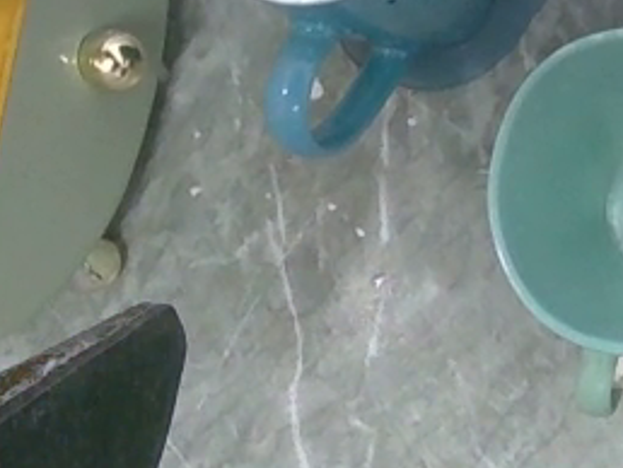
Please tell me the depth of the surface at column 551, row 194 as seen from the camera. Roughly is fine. 30 centimetres
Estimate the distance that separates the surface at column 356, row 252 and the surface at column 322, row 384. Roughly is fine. 5 centimetres
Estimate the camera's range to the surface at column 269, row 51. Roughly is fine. 39 centimetres
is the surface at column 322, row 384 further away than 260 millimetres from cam yes
